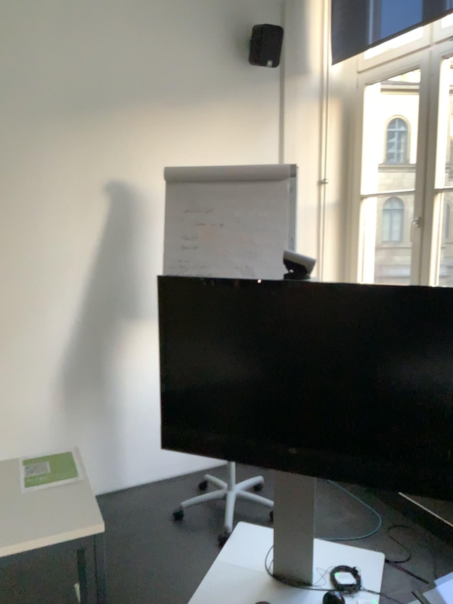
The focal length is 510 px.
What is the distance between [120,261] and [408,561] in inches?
85.8

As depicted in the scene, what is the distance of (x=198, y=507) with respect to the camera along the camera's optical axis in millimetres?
2826

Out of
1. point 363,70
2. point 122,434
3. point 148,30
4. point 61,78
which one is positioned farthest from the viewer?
point 363,70

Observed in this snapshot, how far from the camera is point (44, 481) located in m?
1.80

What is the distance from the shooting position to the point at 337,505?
2893 mm

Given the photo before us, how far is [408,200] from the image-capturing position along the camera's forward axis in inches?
152

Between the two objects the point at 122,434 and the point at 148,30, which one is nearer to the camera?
the point at 148,30

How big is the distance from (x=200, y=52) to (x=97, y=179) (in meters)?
1.01

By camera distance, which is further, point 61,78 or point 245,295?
point 61,78

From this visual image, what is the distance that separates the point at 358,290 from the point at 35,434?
2014mm

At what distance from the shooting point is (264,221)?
2.71 m

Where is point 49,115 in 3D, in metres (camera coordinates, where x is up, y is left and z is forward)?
(0.96, 0.94, 2.70)

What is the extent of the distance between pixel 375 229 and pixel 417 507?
1939mm

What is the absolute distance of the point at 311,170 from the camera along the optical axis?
11.4ft

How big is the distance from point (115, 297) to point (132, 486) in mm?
1193

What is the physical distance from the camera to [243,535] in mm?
2590

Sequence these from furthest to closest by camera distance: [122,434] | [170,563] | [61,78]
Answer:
[122,434] → [61,78] → [170,563]

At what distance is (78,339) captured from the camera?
2924 mm

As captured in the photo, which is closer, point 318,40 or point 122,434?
point 122,434

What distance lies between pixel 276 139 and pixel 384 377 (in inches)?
75.5

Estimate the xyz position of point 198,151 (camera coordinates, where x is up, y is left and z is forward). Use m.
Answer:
(0.88, 0.17, 3.10)

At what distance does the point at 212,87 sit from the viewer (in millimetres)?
3100

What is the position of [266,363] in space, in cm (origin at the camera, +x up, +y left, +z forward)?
(-29, -18, 218)
